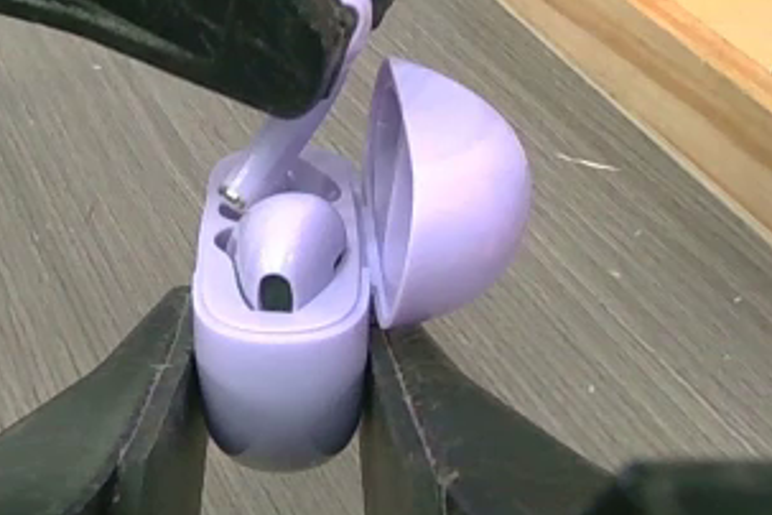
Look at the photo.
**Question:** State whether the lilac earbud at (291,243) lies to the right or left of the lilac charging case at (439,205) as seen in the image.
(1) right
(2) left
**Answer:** 2

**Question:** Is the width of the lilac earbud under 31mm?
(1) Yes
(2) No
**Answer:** 1

